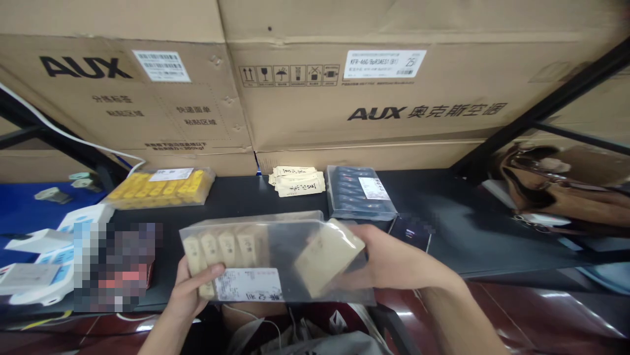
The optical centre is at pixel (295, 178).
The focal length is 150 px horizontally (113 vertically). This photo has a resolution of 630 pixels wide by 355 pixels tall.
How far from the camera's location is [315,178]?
449mm

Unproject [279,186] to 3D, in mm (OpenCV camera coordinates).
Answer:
(-45, 31, 446)

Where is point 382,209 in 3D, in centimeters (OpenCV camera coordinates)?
(20.8, 9.7, 36.6)

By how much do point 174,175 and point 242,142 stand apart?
24.0cm

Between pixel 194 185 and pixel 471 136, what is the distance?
2.706 ft

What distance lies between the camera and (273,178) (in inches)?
18.74

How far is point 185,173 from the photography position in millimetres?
451

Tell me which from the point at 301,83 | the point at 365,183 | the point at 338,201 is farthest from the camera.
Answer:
the point at 365,183

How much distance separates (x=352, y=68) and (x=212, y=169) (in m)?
0.480

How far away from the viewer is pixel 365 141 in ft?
1.433

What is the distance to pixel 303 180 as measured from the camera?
444mm

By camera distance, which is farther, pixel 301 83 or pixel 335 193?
pixel 335 193

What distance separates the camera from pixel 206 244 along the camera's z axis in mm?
230

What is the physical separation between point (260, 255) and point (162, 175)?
422 millimetres

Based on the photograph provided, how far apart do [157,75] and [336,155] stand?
451mm

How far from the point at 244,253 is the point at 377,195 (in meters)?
0.344

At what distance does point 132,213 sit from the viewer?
1.389 ft

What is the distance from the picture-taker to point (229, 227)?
0.743 feet

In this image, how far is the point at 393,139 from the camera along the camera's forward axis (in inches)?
17.31

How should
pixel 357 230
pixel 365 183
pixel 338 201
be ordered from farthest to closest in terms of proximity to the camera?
pixel 365 183 → pixel 338 201 → pixel 357 230

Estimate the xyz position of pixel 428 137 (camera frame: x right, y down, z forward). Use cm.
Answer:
(38.5, -15.7, 44.6)

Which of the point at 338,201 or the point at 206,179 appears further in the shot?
the point at 206,179

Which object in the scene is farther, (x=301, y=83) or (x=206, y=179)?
(x=206, y=179)
